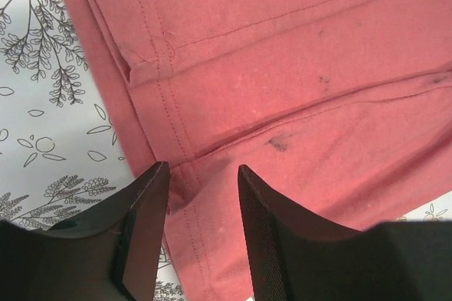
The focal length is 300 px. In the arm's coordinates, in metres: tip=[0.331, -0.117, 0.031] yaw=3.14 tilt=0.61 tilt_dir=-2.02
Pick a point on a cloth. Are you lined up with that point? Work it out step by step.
Cloth: at (297, 63)
Going straight down, the gripper lands at: (194, 159)
Gap right in the image ≈ 0.058 m
Gap up in the image ≈ 0.048 m
Image right, in the arm's axes = (cos(yaw), sin(yaw)) = (cos(3.14), sin(3.14)) = (-1.000, 0.002)
Image up, in the arm's axes = (-sin(yaw), cos(yaw)) = (-0.002, -1.000)
Move = gap right × image right + gap up × image up = 0.058 × (-1.000, 0.002) + 0.048 × (-0.002, -1.000) = (-0.058, -0.048) m
New position = tip + move = (0.331, -0.117) + (-0.058, -0.048) = (0.273, -0.165) m
Distance to move = √((-0.058)² + (-0.048)²) = 0.075 m
Lined up (within 0.02 m)? 0.075 ≥ 0.02, so no
